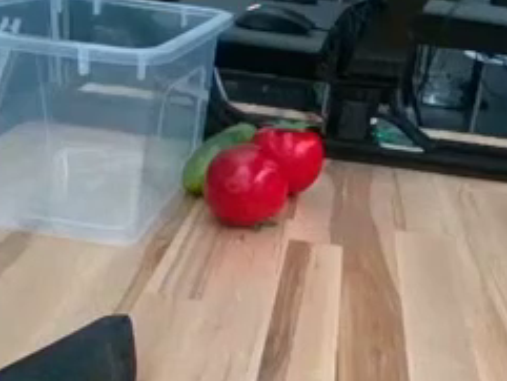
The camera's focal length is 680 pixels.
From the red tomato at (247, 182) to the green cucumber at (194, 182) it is 7.8 cm.
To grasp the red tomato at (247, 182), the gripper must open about 6.4 cm.
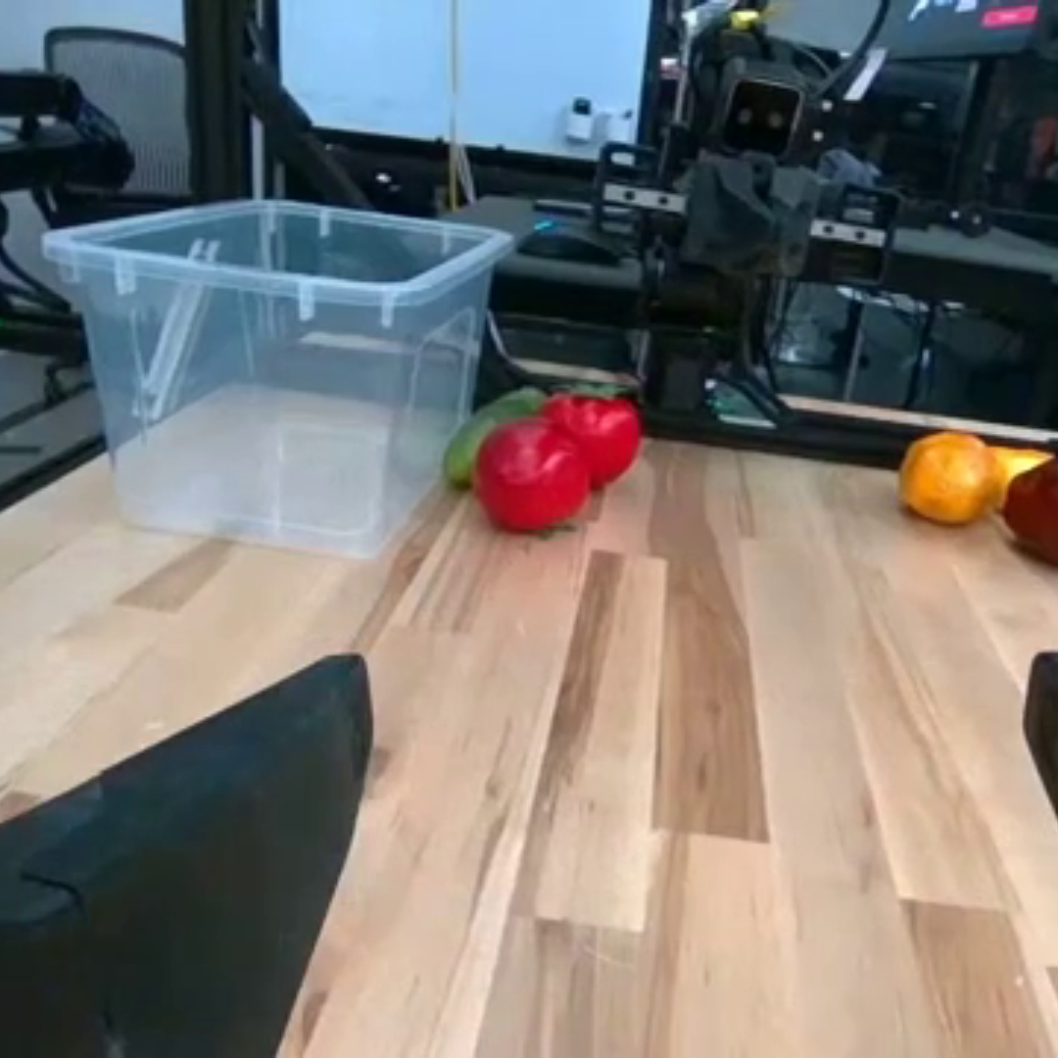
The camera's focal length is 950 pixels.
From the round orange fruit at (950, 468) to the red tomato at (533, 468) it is 29.2 cm.
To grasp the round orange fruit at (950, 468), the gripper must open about 6.8 cm.
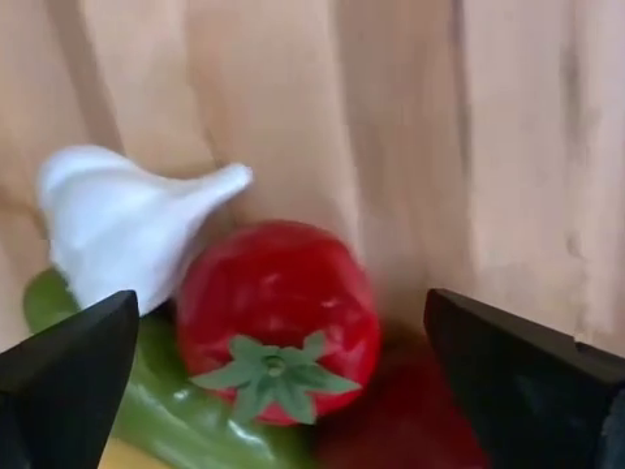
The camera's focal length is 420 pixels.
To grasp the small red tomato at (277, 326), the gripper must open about 6.6 cm.
